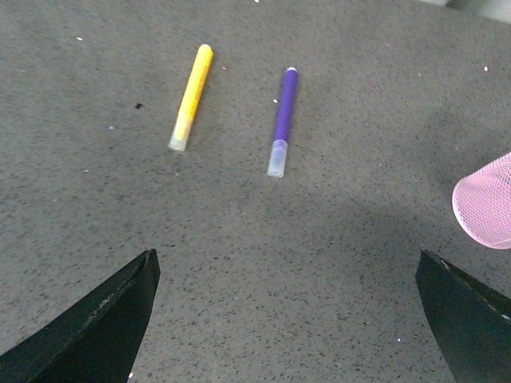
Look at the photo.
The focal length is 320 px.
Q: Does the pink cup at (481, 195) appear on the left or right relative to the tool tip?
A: Right
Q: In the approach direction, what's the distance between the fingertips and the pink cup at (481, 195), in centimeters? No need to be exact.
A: ~17 cm
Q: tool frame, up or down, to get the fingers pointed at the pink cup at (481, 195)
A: Down
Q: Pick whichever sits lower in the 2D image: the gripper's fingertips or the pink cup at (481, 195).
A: The gripper's fingertips
